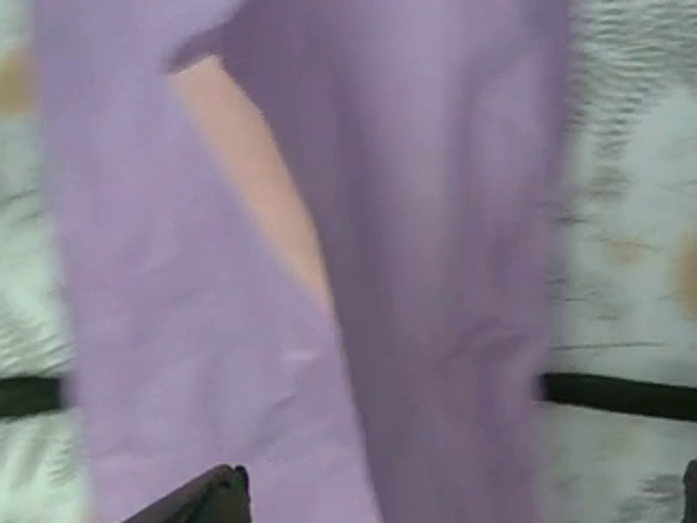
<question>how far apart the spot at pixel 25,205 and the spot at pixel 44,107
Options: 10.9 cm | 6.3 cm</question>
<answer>6.3 cm</answer>
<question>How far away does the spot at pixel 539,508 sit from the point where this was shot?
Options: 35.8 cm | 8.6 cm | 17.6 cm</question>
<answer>35.8 cm</answer>
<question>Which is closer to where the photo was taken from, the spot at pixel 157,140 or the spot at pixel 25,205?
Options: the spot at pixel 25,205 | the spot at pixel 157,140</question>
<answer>the spot at pixel 157,140</answer>
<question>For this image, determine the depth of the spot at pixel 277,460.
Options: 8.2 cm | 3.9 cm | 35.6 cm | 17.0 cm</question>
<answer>35.6 cm</answer>
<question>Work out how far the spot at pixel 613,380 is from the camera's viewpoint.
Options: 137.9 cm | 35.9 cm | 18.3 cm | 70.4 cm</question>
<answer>35.9 cm</answer>
